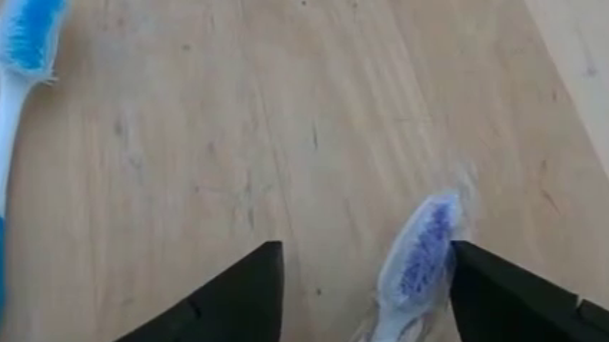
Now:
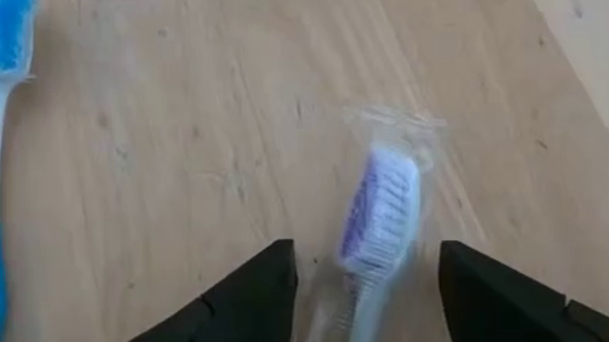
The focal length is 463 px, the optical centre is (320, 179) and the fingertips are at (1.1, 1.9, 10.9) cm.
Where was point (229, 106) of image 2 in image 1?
[247, 128]
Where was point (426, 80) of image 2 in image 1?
[441, 123]
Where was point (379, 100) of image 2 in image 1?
[394, 138]
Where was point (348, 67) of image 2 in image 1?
[367, 102]
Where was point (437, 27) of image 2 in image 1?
[456, 73]
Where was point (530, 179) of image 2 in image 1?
[534, 230]
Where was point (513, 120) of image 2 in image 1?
[522, 170]
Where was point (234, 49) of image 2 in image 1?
[256, 71]
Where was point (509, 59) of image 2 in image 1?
[522, 110]
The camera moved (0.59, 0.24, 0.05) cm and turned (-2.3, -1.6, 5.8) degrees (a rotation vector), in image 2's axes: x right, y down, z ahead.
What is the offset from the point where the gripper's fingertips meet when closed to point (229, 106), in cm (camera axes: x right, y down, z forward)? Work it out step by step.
In image 1: (247, 128)
Lens distortion: small
With the camera's turn undone = (247, 128) rotated by (2.3, 1.6, -5.8) degrees = (254, 116)
Parallax in x = 254 − 229 = 25 px
Pixels from centre = 254 − 320 = -66 px
Depth = (focal length × move right − pixels from centre × move ahead) ÷ parallax = (463 × 0.59 − (-66) × 0.05) ÷ 25 = (273.17 − (-3.3)) ÷ 25 = 276.47 ÷ 25 = 11.1 cm
Right of the camera = (x − centre x) × depth ÷ focal length = (229 − 320) × 11.1 ÷ 463 = -2.2 cm
Down from the camera = (y − centre y) × depth ÷ focal length = (106 − 179) × 11.1 ÷ 463 = -1.8 cm
From the fingertips = (right, down, depth) − fingertips = (-2.2, -1.8, 11.1) − (1.1, 1.9, 10.9) = (-3.3, -3.7, 0.2) cm
Between the fingers? no
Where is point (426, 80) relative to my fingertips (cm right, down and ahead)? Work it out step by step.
In image 1: (441, 123)
Lens distortion: small
With the camera's turn undone = (441, 123) rotated by (2.3, 1.6, -5.8) degrees = (448, 91)
Parallax in x = 448 − 426 = 22 px
Pixels from centre = 448 − 320 = 128 px
Depth = (focal length × move right − pixels from centre × move ahead) ÷ parallax = (463 × 0.59 − 128 × 0.05) ÷ 22 = (273.17 − 6.4) ÷ 22 = 266.77 ÷ 22 = 12.1 cm
Right of the camera = (x − centre x) × depth ÷ focal length = (426 − 320) × 12.1 ÷ 463 = 2.8 cm
Down from the camera = (y − centre y) × depth ÷ focal length = (80 − 179) × 12.1 ÷ 463 = -2.6 cm
From the fingertips = (right, down, depth) − fingertips = (2.8, -2.6, 12.1) − (1.1, 1.9, 10.9) = (1.7, -4.5, 1.2) cm
Between the fingers? no
